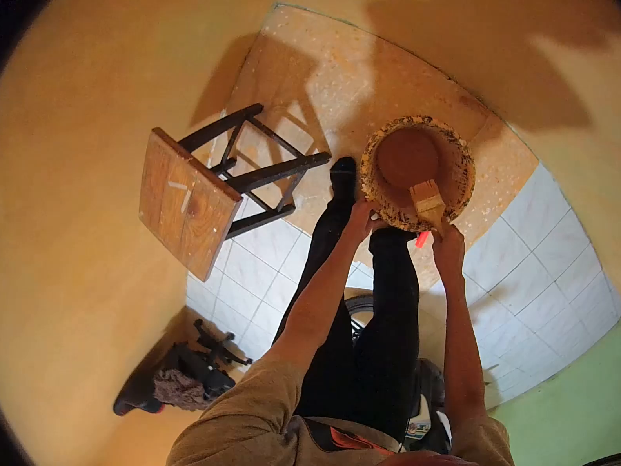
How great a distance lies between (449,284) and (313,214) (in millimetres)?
713

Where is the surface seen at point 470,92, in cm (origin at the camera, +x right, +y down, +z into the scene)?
(53.3, -49.9, 59.5)

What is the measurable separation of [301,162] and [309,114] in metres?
0.260

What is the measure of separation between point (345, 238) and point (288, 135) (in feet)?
1.909

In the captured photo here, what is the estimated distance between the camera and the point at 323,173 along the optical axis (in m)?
0.937

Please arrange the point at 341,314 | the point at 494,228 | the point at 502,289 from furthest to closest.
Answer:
the point at 502,289, the point at 494,228, the point at 341,314

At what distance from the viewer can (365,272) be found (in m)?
1.054

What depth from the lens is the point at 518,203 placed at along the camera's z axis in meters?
0.679

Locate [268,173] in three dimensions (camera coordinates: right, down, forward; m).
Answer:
(-0.117, -0.164, 0.647)

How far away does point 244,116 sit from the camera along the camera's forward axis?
30.12 inches

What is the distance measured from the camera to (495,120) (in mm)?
600

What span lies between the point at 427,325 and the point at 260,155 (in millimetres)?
1069

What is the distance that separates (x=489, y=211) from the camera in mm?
742

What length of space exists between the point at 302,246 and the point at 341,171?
40.9 cm

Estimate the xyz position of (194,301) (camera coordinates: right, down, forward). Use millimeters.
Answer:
(-974, 547, 1782)

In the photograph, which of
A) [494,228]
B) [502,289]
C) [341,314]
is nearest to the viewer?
[341,314]

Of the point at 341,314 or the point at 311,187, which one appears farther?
the point at 311,187

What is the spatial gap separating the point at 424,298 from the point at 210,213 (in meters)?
0.944

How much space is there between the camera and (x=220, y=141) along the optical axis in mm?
1028

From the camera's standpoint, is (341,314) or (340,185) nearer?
(341,314)

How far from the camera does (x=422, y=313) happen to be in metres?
0.983

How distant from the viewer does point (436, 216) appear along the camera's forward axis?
0.508 meters
